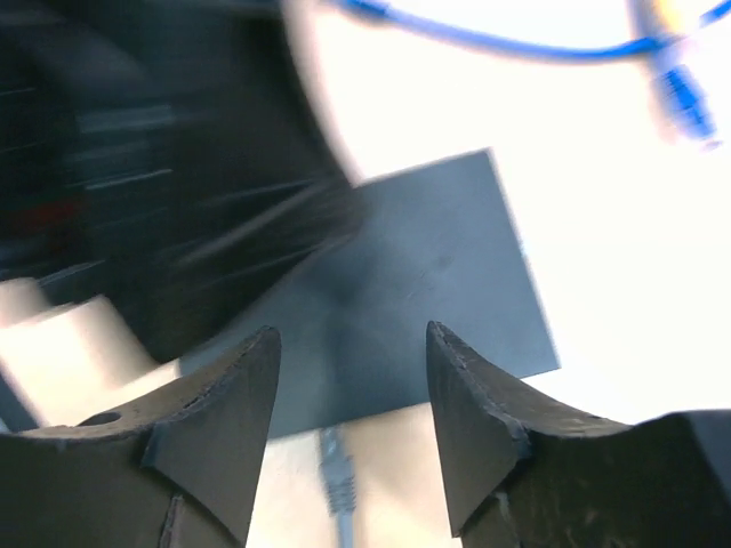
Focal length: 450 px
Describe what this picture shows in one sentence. Two dark gripper fingers point towards a flat dark rectangle with a grey cable at its edge on a pale surface, with a blurry glossy black item at the upper left and a blue cable at the top.
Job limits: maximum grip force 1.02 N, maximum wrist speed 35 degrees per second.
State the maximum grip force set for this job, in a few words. 1.02 N
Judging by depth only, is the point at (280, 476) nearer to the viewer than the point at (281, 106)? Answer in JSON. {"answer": false}
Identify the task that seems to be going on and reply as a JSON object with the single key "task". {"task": "handling a flat dark rectangular object with a cable attached"}
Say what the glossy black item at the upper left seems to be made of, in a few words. thin, shiny plastic
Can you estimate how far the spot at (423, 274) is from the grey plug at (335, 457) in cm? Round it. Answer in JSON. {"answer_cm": 9}
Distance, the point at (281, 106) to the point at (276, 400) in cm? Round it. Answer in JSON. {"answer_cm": 13}
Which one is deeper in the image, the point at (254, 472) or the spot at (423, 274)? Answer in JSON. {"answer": "spot at (423, 274)"}
